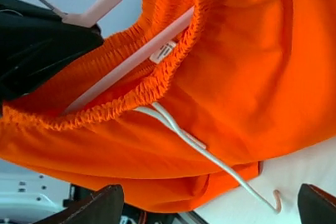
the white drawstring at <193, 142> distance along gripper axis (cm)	14
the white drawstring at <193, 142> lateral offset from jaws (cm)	2 left
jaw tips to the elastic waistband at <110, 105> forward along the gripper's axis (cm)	13
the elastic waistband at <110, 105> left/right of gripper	left
